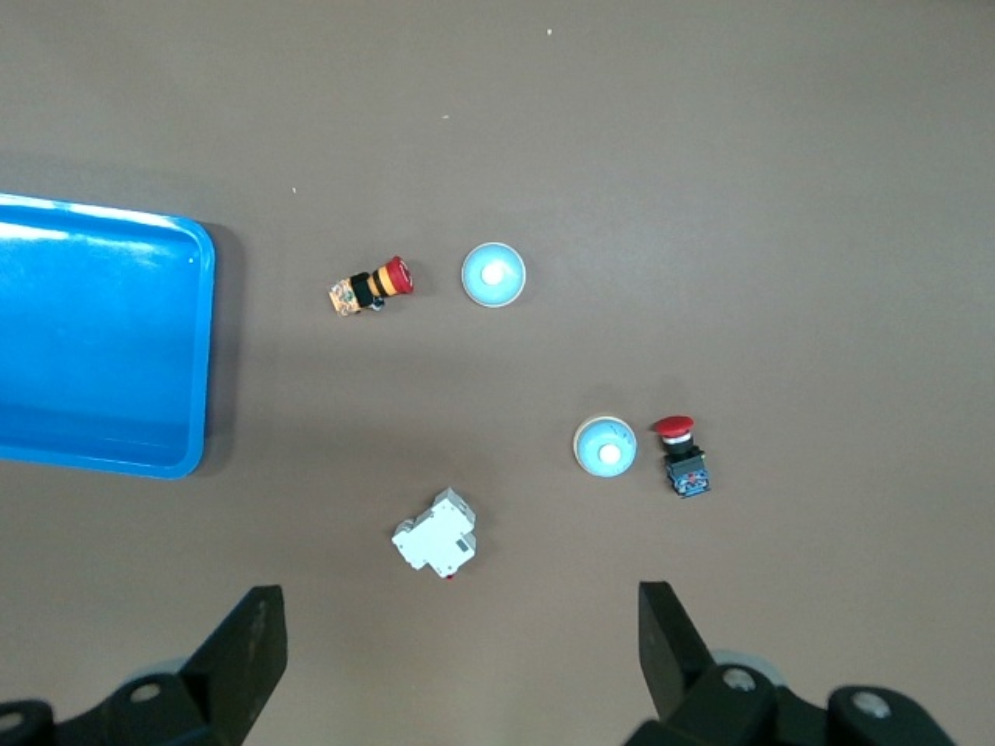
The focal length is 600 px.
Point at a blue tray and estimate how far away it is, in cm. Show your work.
Location: (104, 286)
Opposite edges: (92, 468), (108, 209)
Span in pixels = sqrt((108 - 92)^2 + (468 - 209)^2) = 259 px
True span ≈ 25.8 cm
Depth = focal length * true span / span in pixels = 600 * 25.8 / 259 = 59.8 cm
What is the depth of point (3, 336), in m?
0.619
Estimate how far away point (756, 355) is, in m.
0.617
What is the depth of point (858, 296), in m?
0.607
